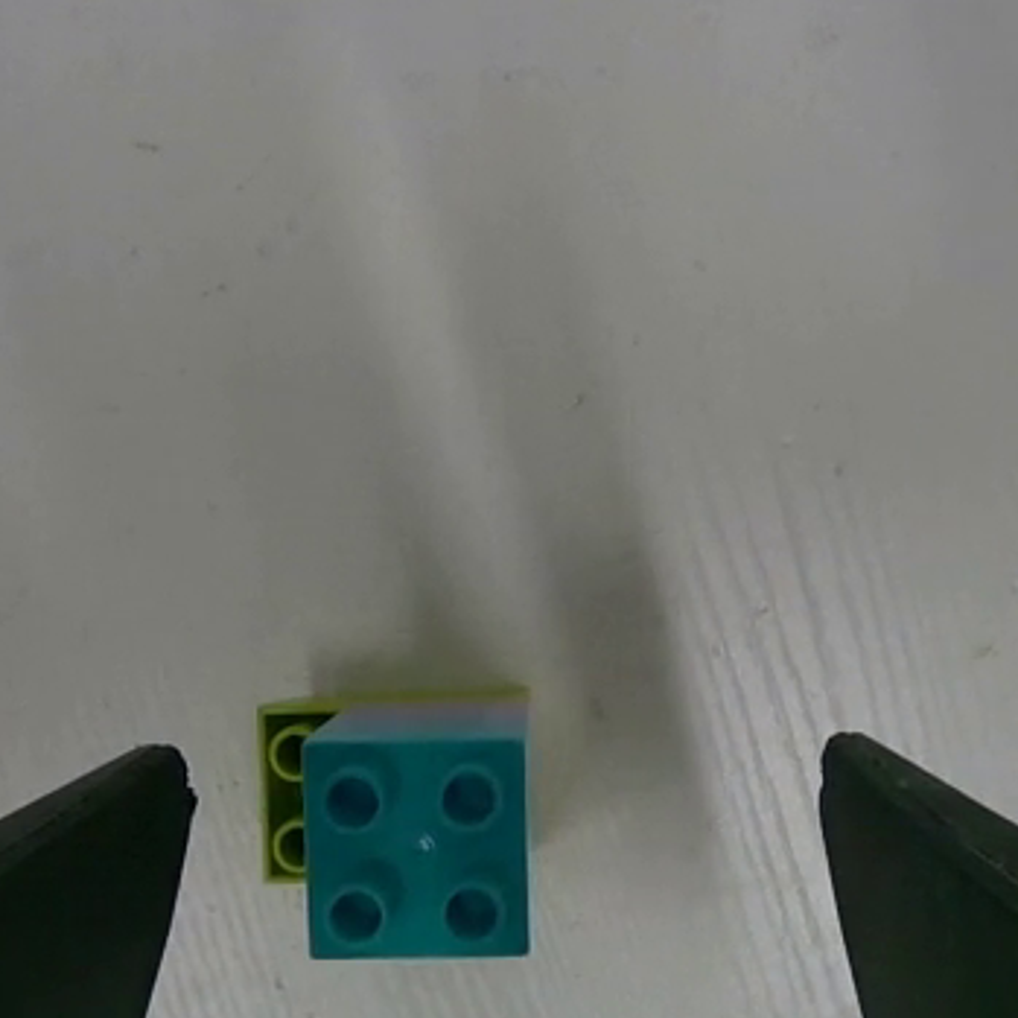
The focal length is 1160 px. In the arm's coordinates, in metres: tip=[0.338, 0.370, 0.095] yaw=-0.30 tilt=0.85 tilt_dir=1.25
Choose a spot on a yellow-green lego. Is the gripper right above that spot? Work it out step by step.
Yellow-green lego: pixel (281, 791)
Going straight down, the gripper lands at: (503, 754)
Offset right in the picture: about -0.039 m
Offset up in the picture: about -0.012 m
Picture right, in the arm's axes = (cos(yaw), sin(yaw)) = (cos(-0.30), sin(-0.30)) = (0.955, -0.296)
Picture up, in the arm's axes = (-sin(yaw), cos(yaw)) = (0.296, 0.955)
Move = offset right * picture right + offset up * picture up = -0.039 * (0.955, -0.296) + (-0.012) * (0.296, 0.955) = (-0.041, 0.000) m
Goal = tip + move = (0.338, 0.370) + (-0.041, 0.000) = (0.297, 0.370) m
Distance to move = sqrt((-0.041)^2 + 0.000^2) = 0.041 m
Lined up (within 0.02 m)? 0.041 >= 0.02, so no
